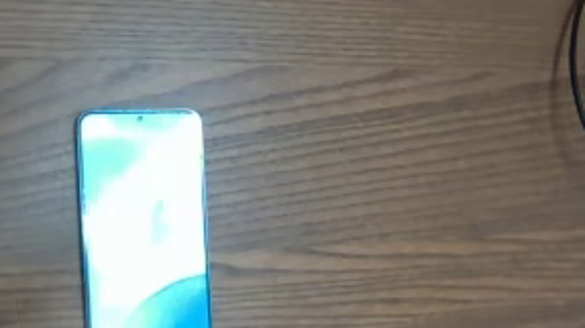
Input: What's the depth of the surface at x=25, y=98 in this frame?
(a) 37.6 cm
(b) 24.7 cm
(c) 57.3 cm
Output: a
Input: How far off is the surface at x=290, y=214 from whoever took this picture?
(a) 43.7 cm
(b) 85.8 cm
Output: a
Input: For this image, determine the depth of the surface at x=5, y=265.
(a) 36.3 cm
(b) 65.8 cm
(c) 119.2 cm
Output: a
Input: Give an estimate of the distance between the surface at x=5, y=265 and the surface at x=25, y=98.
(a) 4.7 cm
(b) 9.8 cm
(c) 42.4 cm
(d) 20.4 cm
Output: b
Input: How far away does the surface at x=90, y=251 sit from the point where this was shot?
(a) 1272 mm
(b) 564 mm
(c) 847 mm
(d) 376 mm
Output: d
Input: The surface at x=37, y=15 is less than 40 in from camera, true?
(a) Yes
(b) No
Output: a
